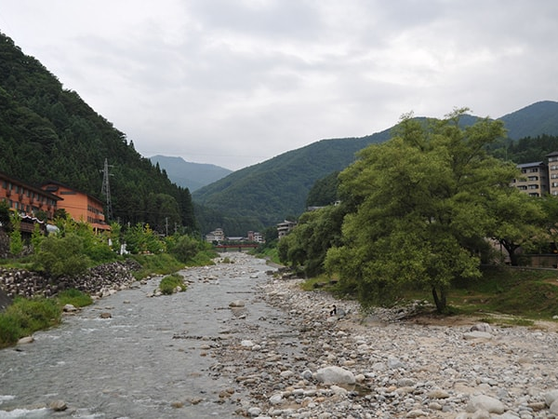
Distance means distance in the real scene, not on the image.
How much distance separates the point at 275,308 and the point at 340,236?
34.3 feet

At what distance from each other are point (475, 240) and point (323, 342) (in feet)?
44.3

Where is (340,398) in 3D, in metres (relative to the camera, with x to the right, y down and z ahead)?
(1.78, 5.51, 12.86)

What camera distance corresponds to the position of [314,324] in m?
27.2

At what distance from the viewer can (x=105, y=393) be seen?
14179 mm

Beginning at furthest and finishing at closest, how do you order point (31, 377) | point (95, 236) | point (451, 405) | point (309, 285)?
point (95, 236) > point (309, 285) > point (31, 377) > point (451, 405)

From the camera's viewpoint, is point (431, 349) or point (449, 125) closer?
point (431, 349)

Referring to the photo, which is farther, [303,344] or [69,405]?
[303,344]

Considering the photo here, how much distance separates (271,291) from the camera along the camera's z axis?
48791mm

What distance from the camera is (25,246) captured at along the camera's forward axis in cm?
4702

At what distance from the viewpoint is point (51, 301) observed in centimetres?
2964

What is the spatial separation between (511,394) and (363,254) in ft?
38.9

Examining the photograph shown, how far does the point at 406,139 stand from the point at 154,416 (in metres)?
24.1

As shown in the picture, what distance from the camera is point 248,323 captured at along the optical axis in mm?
28056

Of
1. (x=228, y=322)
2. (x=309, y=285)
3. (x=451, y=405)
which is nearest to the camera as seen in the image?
(x=451, y=405)

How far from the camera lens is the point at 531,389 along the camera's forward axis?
1251 centimetres

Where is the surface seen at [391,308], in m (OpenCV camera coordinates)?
(7.37, 6.50, 29.23)

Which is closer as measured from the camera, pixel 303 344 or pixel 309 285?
pixel 303 344

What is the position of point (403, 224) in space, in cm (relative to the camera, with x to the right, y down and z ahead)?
(659, 82, 2382)

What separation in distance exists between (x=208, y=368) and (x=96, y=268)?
122 ft

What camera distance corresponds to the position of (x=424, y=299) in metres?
30.8

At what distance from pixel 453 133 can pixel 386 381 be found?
2041cm

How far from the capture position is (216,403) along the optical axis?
13.2 m
